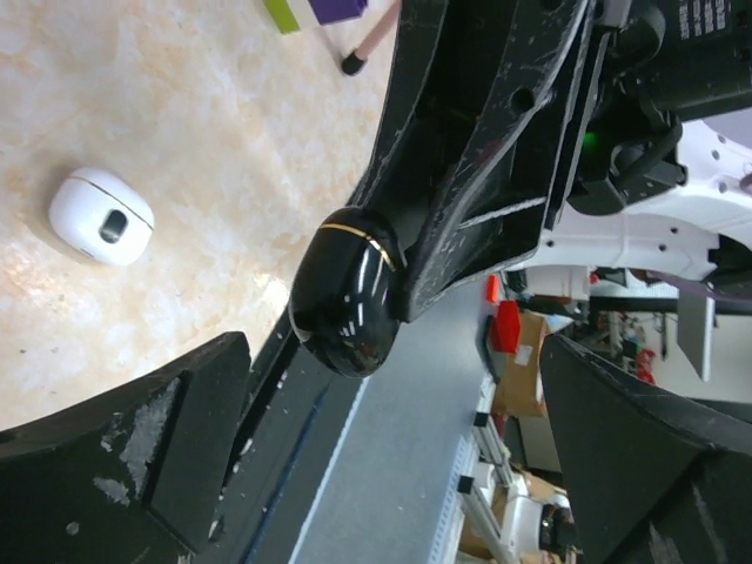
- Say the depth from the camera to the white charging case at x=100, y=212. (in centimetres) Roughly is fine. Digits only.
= 27
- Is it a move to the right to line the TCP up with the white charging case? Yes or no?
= No.
